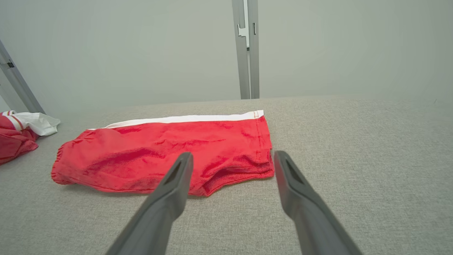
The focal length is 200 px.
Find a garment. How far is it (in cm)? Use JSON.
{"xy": [160, 154], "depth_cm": 29.2}
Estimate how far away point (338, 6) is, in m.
0.609
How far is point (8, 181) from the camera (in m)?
0.332
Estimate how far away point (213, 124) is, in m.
0.363
